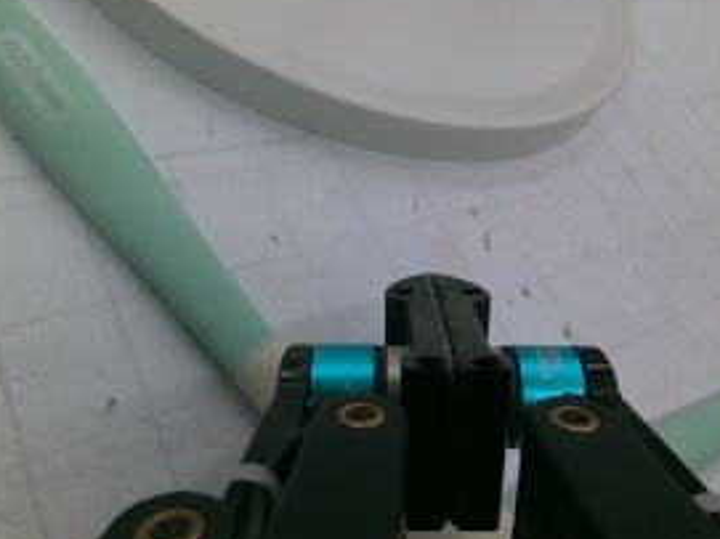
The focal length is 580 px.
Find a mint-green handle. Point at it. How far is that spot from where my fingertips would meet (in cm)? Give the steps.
Where the fingertips would meet: pixel (427, 337), depth: about 11.4 cm
Mint-green handle: pixel (70, 128), depth: about 11.4 cm
Forward = object depth - fingertip depth = 11.4 - 11.4 = 0.0 cm
Right of the fingertips: about -7.1 cm
Down from the fingertips: about -4.2 cm
Total distance = sqrt(forward^2 + right^2 + down^2) = sqrt(0.0^2 + (-7.1)^2 + (-4.2)^2) = 8.2 cm
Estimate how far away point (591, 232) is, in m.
0.165
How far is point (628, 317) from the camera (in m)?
0.155
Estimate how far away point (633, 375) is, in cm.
14.6
